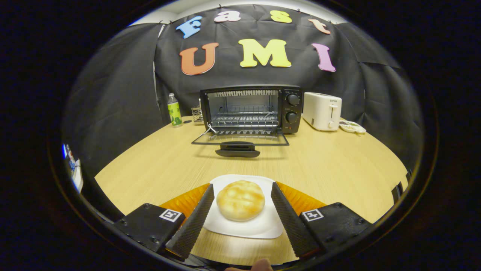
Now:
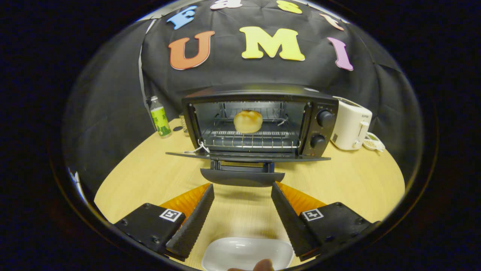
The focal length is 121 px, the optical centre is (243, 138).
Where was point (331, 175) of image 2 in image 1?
[308, 143]
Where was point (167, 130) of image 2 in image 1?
[179, 120]
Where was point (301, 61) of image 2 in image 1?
[288, 67]
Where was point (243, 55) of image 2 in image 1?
[241, 64]
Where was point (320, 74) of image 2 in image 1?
[305, 77]
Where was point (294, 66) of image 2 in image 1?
[282, 72]
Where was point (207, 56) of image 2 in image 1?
[212, 65]
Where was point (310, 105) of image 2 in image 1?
[281, 92]
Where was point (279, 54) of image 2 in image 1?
[269, 62]
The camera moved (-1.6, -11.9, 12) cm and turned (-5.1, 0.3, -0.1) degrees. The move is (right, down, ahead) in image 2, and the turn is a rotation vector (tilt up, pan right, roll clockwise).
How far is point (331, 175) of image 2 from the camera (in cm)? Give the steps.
In image 1: (308, 143)
Lens distortion: too large to triangulate
Depth by eye ≈ 23.0 cm
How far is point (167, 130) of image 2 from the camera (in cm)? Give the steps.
In image 1: (179, 120)
Lens distortion: too large to triangulate
Depth by eye ≈ 43.9 cm
